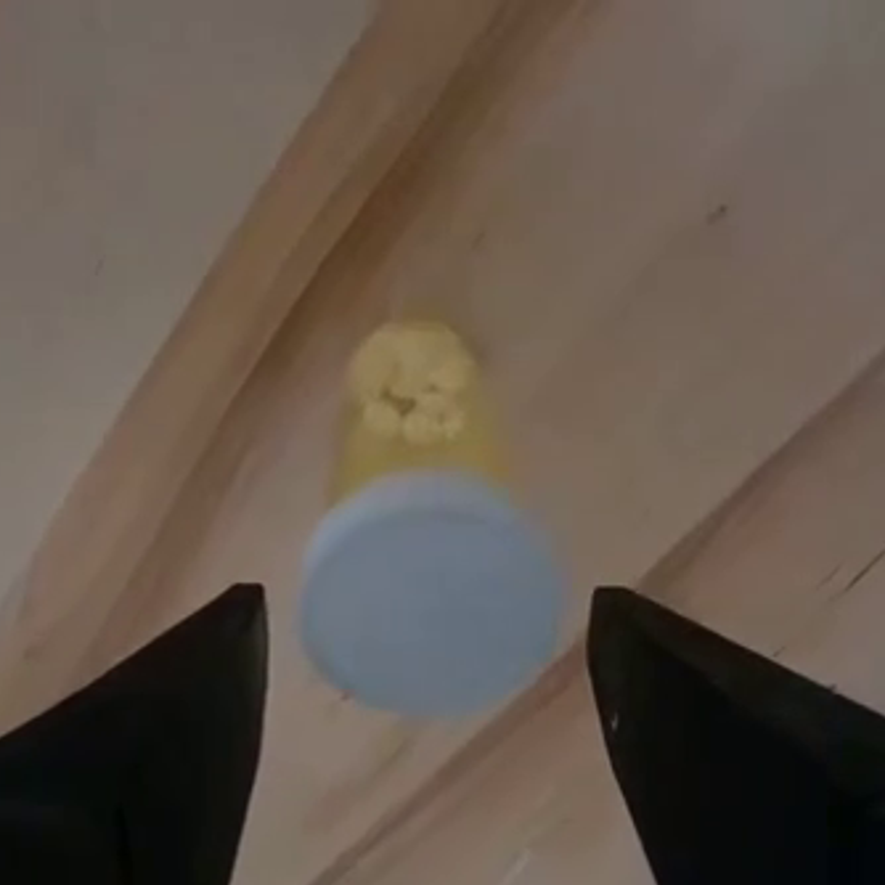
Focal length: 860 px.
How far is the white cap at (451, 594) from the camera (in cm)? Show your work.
Real size ≈ 2.4 cm
Edge pixels: (303, 594), (560, 594)
Apparent size = 560 − 303 = 257 px
Distance from the camera = focal length × real size / apparent size = 860 × 2.4 / 257 = 8.0 cm
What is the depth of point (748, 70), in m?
0.114
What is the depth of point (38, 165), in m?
0.121
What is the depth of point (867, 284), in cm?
12.8
